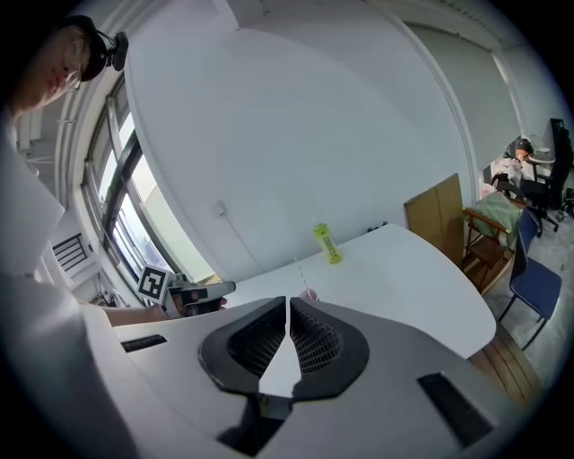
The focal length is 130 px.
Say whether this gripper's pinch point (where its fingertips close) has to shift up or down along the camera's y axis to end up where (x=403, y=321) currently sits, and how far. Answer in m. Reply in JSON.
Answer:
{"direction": "down", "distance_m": 0.160}

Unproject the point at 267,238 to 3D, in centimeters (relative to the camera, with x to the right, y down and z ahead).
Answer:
(-13.4, 5.8, 83.4)

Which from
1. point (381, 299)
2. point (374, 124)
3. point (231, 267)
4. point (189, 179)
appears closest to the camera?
point (381, 299)

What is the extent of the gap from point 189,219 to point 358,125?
3.942 feet

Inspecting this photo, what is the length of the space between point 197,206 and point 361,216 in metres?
1.041

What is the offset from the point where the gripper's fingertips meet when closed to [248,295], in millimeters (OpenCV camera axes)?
(-216, 312, 584)

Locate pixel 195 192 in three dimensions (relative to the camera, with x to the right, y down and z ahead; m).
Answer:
(-0.613, -0.243, 0.764)

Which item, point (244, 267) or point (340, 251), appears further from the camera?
point (244, 267)

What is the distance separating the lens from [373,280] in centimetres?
37.8

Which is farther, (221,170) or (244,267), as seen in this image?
(244,267)

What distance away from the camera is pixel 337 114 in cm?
56.6

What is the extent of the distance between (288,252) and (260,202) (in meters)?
0.355

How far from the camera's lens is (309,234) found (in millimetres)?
804

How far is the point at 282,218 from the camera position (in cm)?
78.3

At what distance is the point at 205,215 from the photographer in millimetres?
813

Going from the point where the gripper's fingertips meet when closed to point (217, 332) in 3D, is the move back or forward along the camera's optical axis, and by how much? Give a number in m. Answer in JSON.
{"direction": "back", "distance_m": 0.056}

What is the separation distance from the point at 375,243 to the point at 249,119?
0.881 metres

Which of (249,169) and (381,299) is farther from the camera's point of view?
(249,169)

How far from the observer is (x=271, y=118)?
599 mm

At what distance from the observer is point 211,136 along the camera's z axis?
2.108 feet

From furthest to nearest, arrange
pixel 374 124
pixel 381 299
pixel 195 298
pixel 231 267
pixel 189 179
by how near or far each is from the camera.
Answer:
pixel 231 267 > pixel 189 179 > pixel 374 124 > pixel 381 299 > pixel 195 298

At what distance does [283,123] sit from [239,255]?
0.846m

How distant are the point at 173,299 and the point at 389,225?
79.7 cm

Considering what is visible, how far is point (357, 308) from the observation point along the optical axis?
0.329 m

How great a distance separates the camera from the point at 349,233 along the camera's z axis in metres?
0.786

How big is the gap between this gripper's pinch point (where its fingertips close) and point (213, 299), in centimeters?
22.2

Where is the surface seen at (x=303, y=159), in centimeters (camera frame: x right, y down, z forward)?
(7.6, -37.1, 66.6)
